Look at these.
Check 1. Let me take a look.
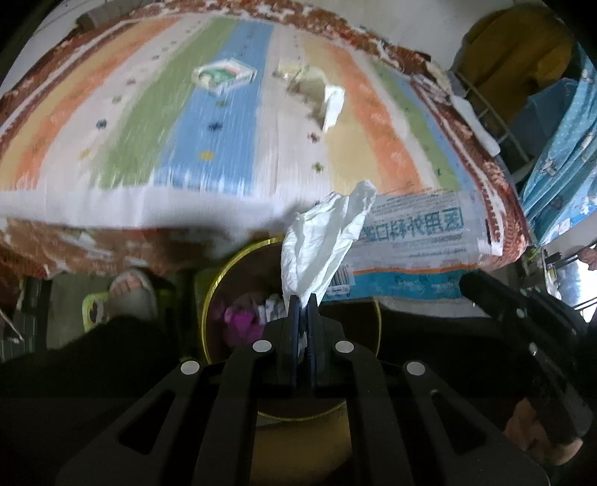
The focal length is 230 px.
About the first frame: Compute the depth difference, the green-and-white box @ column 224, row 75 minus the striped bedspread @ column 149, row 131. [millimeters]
58 millimeters.
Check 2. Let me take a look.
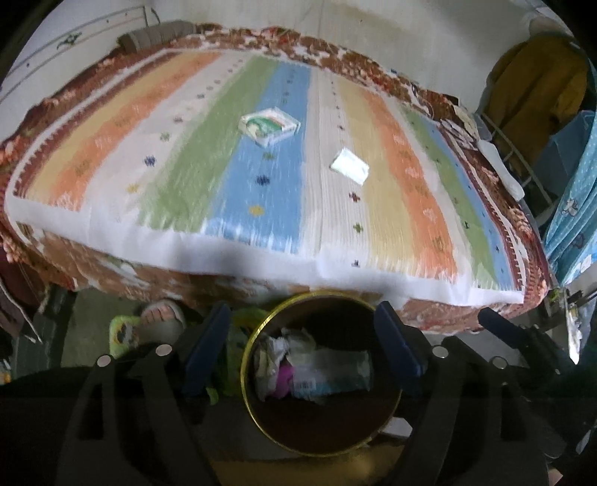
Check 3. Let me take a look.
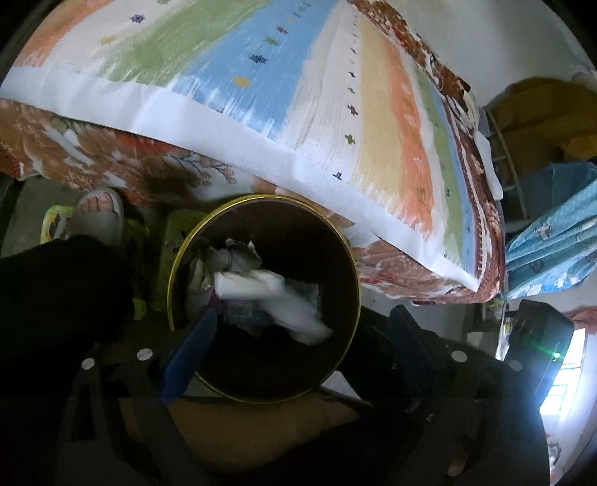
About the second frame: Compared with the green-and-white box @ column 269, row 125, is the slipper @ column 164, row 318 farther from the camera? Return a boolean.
True
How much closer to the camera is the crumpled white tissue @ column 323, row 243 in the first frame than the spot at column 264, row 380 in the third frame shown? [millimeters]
110 millimeters.
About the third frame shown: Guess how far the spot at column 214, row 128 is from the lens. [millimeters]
183 millimeters.
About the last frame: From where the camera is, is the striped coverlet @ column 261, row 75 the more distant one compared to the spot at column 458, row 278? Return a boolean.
False
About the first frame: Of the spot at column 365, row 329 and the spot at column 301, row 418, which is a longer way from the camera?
The spot at column 365, row 329.
